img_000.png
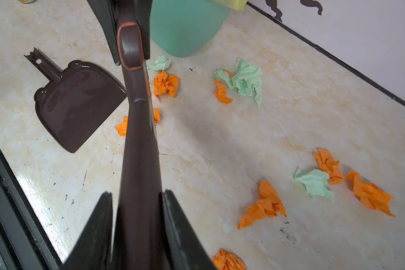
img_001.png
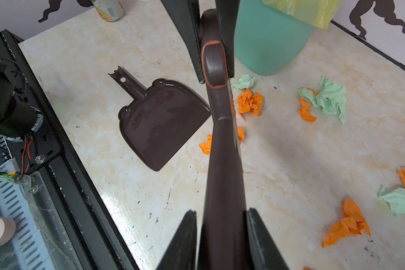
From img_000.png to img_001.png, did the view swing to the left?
Yes.

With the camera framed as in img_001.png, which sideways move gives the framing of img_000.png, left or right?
Right.

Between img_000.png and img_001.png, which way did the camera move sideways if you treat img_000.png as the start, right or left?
Left.

